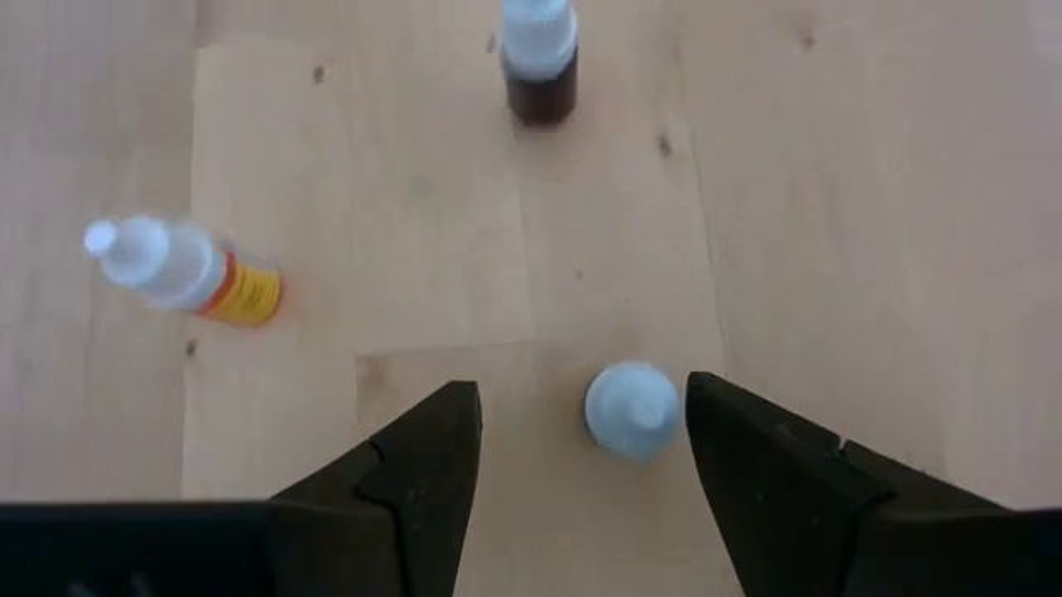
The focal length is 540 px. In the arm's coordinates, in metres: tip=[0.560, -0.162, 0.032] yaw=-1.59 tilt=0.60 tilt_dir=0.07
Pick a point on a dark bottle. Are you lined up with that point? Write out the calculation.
Dark bottle: at (540, 62)
Where the gripper would land if lowered straight down: (584, 394)
Gap right in the picture ≈ -0.008 m
Gap up in the picture ≈ 0.070 m
Picture right, in the arm's axes = (cos(yaw), sin(yaw)) = (cos(-1.59), sin(-1.59)) = (-0.019, -1.000)
Picture up, in the arm's axes = (-sin(yaw), cos(yaw)) = (1.000, -0.019)
Move = gap right × picture right + gap up × picture up = -0.008 × (-0.019, -1.000) + 0.070 × (1.000, -0.019) = (0.070, 0.007) m
Target = tip + move = (0.560, -0.162) + (0.070, 0.007) = (0.630, -0.155) m
Length of the move = √(0.070² + 0.007²) = 0.070 m
Lined up (within 0.02 m)? 0.070 ≥ 0.02, so no
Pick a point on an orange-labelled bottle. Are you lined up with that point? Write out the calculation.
Orange-labelled bottle: at (185, 272)
Where the gripper would land if lowered straight down: (584, 394)
Gap right in the picture ≈ -0.077 m
Gap up in the picture ≈ 0.022 m
Picture right, in the arm's axes = (cos(yaw), sin(yaw)) = (cos(-1.59), sin(-1.59)) = (-0.019, -1.000)
Picture up, in the arm's axes = (-sin(yaw), cos(yaw)) = (1.000, -0.019)
Move = gap right × picture right + gap up × picture up = -0.077 × (-0.019, -1.000) + 0.022 × (1.000, -0.019) = (0.023, 0.077) m
Target = tip + move = (0.560, -0.162) + (0.023, 0.077) = (0.583, -0.085) m
Length of the move = √(0.023² + 0.077²) = 0.080 m
Lined up (within 0.02 m)? 0.080 ≥ 0.02, so no
